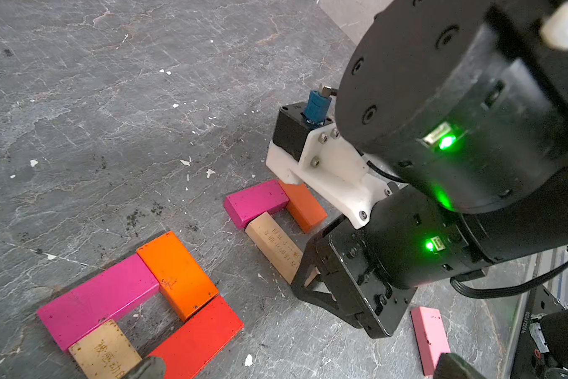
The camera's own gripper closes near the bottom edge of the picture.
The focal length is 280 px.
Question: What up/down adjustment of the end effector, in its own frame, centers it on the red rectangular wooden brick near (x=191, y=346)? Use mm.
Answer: down 64 millimeters

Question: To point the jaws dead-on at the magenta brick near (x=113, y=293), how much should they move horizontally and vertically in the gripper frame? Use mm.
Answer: left 119 millimeters; down 33 millimeters

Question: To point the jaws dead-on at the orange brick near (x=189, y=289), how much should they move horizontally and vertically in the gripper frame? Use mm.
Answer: left 79 millimeters; down 44 millimeters

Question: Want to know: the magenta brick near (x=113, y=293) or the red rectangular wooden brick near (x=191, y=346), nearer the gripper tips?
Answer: the red rectangular wooden brick

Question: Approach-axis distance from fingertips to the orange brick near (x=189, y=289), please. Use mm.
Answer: approx. 95 millimeters

